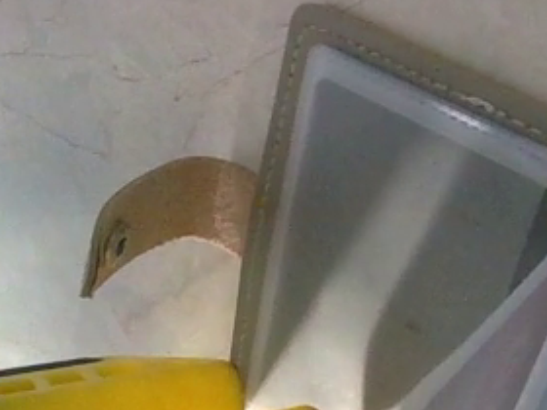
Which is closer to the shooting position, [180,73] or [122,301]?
[180,73]

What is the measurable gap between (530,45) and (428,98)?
2.2 centimetres

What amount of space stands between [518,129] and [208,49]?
7.9 centimetres

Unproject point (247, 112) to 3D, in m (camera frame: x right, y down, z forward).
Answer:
(-0.005, -0.020, 0.172)

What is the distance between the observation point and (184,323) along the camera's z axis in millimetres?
207

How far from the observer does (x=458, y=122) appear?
0.13 m

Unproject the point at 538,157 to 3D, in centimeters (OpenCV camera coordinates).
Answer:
(4.3, -0.8, 12.3)

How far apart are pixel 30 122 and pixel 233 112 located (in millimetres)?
92

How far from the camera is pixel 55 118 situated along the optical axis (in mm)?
230

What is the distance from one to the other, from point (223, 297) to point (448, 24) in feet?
0.30

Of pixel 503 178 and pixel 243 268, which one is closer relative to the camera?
pixel 503 178

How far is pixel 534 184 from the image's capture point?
0.405 feet

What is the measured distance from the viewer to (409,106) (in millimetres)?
140

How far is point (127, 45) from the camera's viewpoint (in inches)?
7.79

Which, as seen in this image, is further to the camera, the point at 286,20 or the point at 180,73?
the point at 180,73

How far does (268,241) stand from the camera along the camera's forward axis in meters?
0.17

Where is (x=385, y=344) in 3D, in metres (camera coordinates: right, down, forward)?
(0.022, 0.028, 0.150)

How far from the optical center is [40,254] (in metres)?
0.26

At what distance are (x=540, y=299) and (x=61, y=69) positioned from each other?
6.25 inches

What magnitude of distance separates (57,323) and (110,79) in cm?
9.4

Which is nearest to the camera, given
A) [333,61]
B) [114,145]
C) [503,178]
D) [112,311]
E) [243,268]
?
[503,178]

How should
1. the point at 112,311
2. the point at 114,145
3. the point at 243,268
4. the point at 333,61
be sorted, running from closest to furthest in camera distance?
the point at 333,61 → the point at 243,268 → the point at 114,145 → the point at 112,311

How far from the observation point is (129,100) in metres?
0.20
